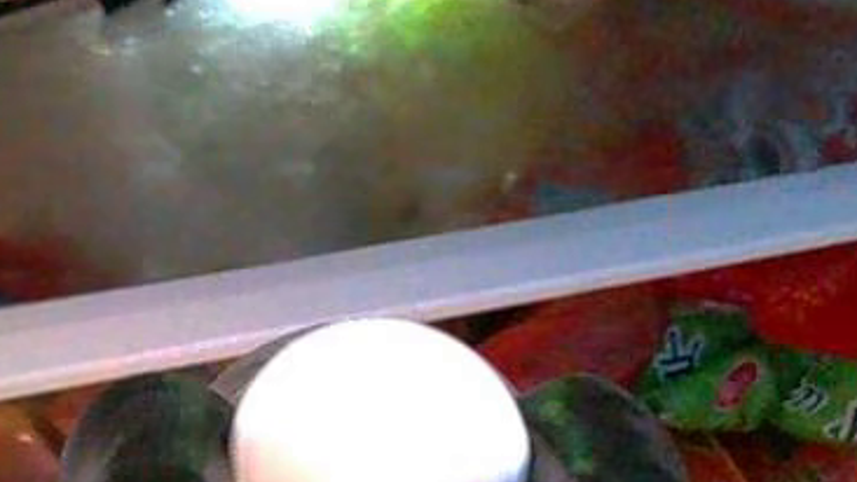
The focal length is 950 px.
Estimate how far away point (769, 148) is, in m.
0.453
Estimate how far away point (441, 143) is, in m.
0.465
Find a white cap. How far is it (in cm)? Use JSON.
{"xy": [378, 438], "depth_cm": 8.9}
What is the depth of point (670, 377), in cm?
44.6
